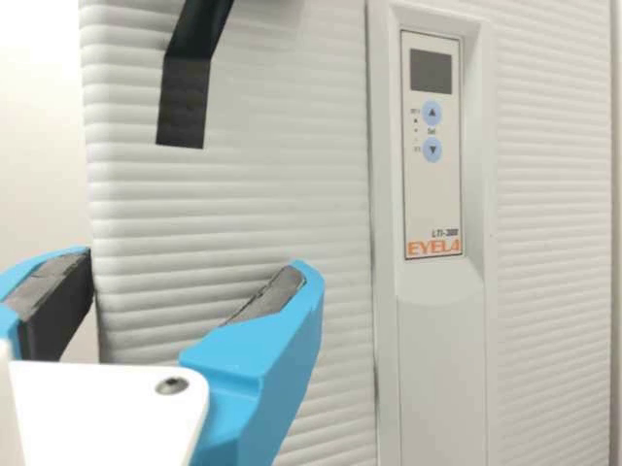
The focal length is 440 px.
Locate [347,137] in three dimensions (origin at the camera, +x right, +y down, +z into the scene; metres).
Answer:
(0.022, -0.056, 0.256)

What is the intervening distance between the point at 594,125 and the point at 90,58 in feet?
1.21

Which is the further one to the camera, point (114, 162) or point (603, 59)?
point (603, 59)

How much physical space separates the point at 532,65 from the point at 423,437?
273 mm

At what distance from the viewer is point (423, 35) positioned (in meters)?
0.28

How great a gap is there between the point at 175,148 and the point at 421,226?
0.527 feet

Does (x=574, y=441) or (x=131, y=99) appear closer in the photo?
(x=131, y=99)

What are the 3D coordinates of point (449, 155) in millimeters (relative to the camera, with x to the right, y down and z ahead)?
(93, -51, 294)

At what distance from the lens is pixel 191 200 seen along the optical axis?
0.724 ft

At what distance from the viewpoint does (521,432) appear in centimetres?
32.9

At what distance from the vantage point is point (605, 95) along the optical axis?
36.6 centimetres

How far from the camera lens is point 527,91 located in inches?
12.66

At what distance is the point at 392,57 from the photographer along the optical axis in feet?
0.89

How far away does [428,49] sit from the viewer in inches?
11.08

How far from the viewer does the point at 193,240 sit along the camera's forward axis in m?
0.22

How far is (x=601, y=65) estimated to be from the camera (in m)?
0.36

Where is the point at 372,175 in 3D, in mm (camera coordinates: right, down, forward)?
(37, -35, 263)

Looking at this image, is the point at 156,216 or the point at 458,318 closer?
the point at 156,216

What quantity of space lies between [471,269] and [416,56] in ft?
0.48

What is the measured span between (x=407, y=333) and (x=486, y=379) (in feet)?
0.26

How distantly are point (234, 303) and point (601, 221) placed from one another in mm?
319
